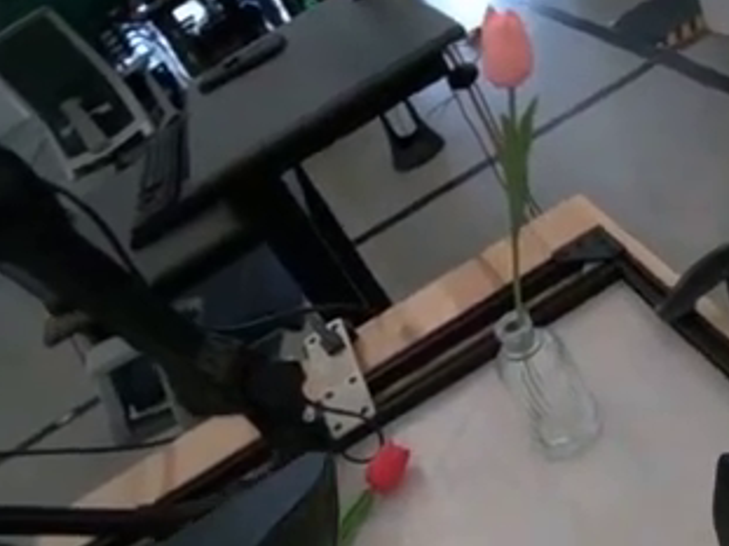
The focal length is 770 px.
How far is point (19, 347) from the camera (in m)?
3.44
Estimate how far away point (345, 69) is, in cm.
117.8
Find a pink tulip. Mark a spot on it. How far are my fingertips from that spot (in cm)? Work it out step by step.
Where the fingertips would meet: pixel (534, 482), depth ≈ 10.9 cm
Pink tulip: pixel (505, 31), depth ≈ 46.9 cm
Ahead = object depth - fingertip depth = 46.9 - 10.9 = 36.0 cm
Right of the fingertips ≈ 1.7 cm
Down from the fingertips ≈ -21.5 cm
Straight-line distance = √(ahead² + right² + down²) = √(36.0² + 1.7² + (-21.5)²) = 42.0 cm
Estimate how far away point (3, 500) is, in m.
2.55
